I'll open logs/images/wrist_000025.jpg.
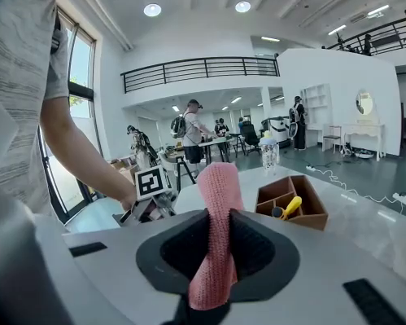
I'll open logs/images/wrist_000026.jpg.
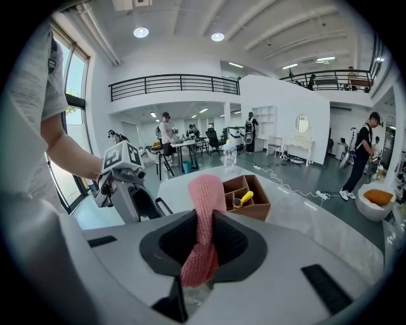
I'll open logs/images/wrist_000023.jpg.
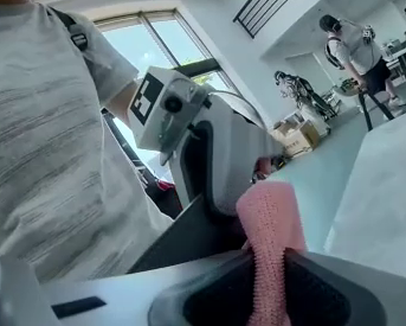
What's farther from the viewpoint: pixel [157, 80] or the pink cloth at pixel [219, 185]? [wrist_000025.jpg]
pixel [157, 80]
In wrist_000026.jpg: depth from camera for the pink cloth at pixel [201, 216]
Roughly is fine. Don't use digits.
ten centimetres
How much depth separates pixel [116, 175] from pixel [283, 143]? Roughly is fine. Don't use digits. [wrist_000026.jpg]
two hundred seventy centimetres
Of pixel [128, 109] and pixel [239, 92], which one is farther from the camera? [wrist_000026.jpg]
pixel [239, 92]
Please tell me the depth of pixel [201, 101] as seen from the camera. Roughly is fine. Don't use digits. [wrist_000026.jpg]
three hundred eighty-six centimetres
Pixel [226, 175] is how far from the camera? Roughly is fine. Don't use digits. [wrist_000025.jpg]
eleven centimetres
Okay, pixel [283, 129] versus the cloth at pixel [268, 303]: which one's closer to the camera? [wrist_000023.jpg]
the cloth at pixel [268, 303]
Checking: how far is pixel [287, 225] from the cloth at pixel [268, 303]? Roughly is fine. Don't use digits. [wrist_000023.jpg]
five centimetres
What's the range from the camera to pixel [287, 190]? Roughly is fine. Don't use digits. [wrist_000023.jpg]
ten centimetres
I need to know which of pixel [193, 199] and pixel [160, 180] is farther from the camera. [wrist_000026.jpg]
pixel [160, 180]
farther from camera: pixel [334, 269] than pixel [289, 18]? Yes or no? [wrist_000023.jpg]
no
